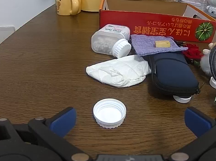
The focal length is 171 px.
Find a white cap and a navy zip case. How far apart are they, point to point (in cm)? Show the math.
White cap: pixel (110, 113), depth ≈ 20.6 cm
Navy zip case: pixel (171, 74), depth ≈ 25.3 cm
Difference across the image ≈ 10.0 cm
Depth difference = 25.3 − 20.6 = 4.7 cm
Distance = √(difference across the image² + depth difference²) = √(10.0² + 4.7²) = 11.0 cm
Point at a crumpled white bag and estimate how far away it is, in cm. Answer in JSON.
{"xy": [118, 70], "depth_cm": 28.5}
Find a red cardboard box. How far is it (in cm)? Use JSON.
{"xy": [150, 27], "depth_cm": 42.6}
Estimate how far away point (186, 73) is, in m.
0.257
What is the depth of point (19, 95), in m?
0.226
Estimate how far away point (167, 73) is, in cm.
25.4
